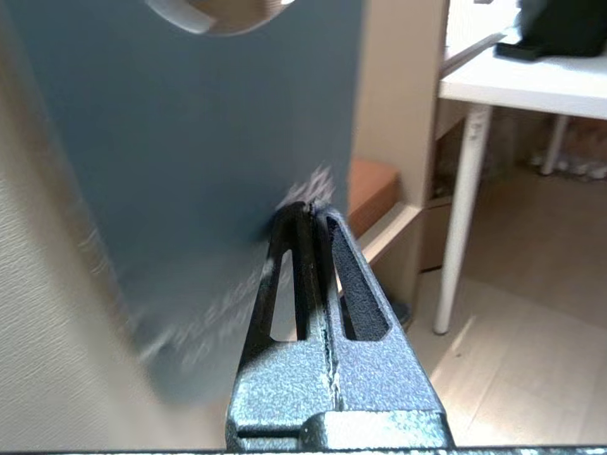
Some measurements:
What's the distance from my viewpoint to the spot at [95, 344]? Depth: 13.3 centimetres.
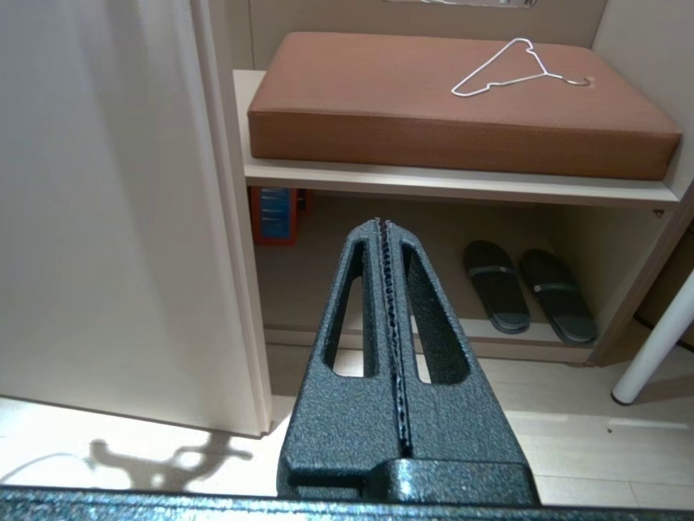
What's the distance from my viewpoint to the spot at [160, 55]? Depth: 42.5 centimetres.
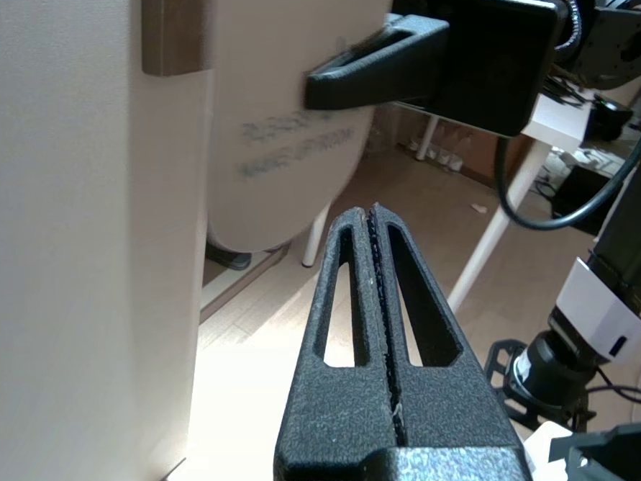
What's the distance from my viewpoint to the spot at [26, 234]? Depth: 40.1 centimetres.
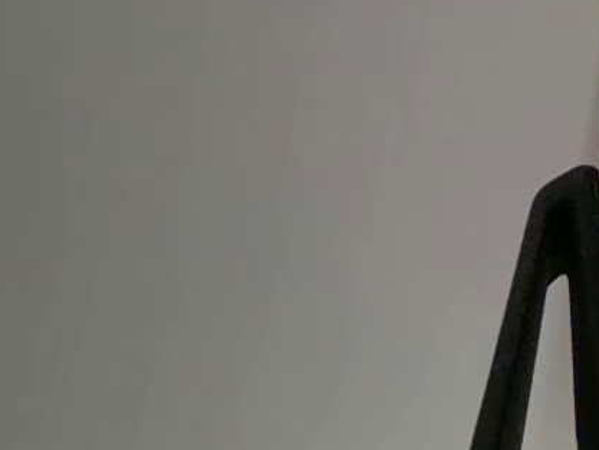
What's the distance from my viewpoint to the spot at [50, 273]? Depth: 45.5 centimetres.
